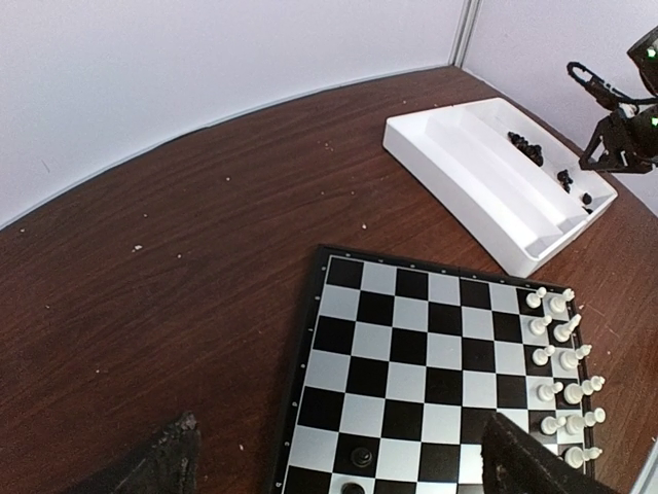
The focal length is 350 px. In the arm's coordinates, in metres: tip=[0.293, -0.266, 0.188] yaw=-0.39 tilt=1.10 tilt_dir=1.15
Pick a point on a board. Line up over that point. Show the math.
Board: pixel (411, 381)
Where the gripper would land: (326, 468)
Error right in the image ≈ 0.067 m
Error up in the image ≈ 0.070 m
Image right, in the arm's axes = (cos(yaw), sin(yaw)) = (cos(-0.39), sin(-0.39)) = (0.925, -0.380)
Image up, in the arm's axes = (-sin(yaw), cos(yaw)) = (0.380, 0.925)
Move = error right × image right + error up × image up = 0.067 × (0.925, -0.380) + 0.070 × (0.380, 0.925) = (0.089, 0.039) m
Goal = tip + move = (0.293, -0.266) + (0.089, 0.039) = (0.382, -0.227) m
Length of the move = √(0.089² + 0.039²) = 0.097 m
Lined up already (within 0.02 m)? 0.097 ≥ 0.02, so no
